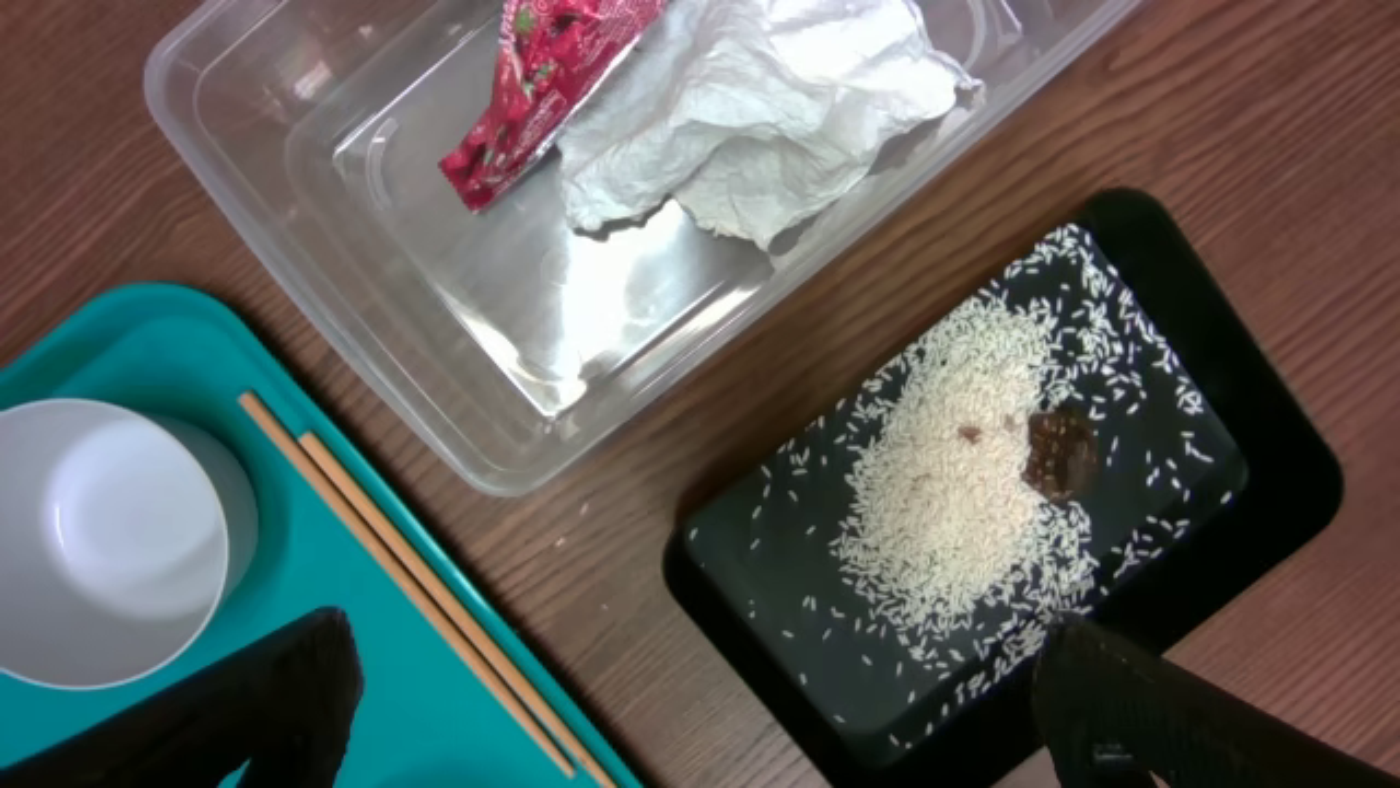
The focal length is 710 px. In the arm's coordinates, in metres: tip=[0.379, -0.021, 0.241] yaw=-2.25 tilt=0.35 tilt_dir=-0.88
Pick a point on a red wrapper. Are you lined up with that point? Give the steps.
Red wrapper: at (565, 36)
Spot straight below the gripper: (660, 419)
Offset right in the picture: about -0.039 m
Offset up in the picture: about 0.161 m
Picture right, in the arm's axes = (cos(yaw), sin(yaw)) = (cos(-2.25), sin(-2.25)) = (-0.628, -0.778)
Picture up, in the arm's axes = (-sin(yaw), cos(yaw)) = (0.778, -0.628)
Move = offset right * picture right + offset up * picture up = -0.039 * (-0.628, -0.778) + 0.161 * (0.778, -0.628) = (0.150, -0.071) m
Goal = tip + move = (0.379, -0.021) + (0.150, -0.071) = (0.529, -0.092) m
Distance to move = sqrt(0.150^2 + (-0.071)^2) = 0.166 m
Lined up (within 0.02 m)? 0.166 >= 0.02, so no
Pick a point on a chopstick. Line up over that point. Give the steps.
Chopstick: at (270, 425)
Spot straight below the gripper: (660, 419)
Offset right in the picture: about -0.180 m
Offset up in the picture: about -0.001 m
Picture right, in the arm's axes = (cos(yaw), sin(yaw)) = (cos(-2.25), sin(-2.25)) = (-0.628, -0.778)
Picture up, in the arm's axes = (-sin(yaw), cos(yaw)) = (0.778, -0.628)
Move = offset right * picture right + offset up * picture up = -0.180 * (-0.628, -0.778) + (-0.001) * (0.778, -0.628) = (0.112, 0.141) m
Goal = tip + move = (0.379, -0.021) + (0.112, 0.141) = (0.491, 0.120) m
Distance to move = sqrt(0.112^2 + 0.141^2) = 0.180 m
Lined up already (within 0.02 m)? 0.180 >= 0.02, so no
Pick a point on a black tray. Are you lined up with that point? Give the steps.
Black tray: at (1164, 598)
Spot straight below the gripper: (660, 419)
Offset right in the picture: about 0.250 m
Offset up in the picture: about -0.090 m
Picture right, in the arm's axes = (cos(yaw), sin(yaw)) = (cos(-2.25), sin(-2.25)) = (-0.628, -0.778)
Picture up, in the arm's axes = (-sin(yaw), cos(yaw)) = (0.778, -0.628)
Move = offset right * picture right + offset up * picture up = 0.250 * (-0.628, -0.778) + (-0.090) * (0.778, -0.628) = (-0.227, -0.138) m
Goal = tip + move = (0.379, -0.021) + (-0.227, -0.138) = (0.152, -0.159) m
Distance to move = sqrt((-0.227)^2 + (-0.138)^2) = 0.266 m
Lined up (within 0.02 m)? 0.266 >= 0.02, so no
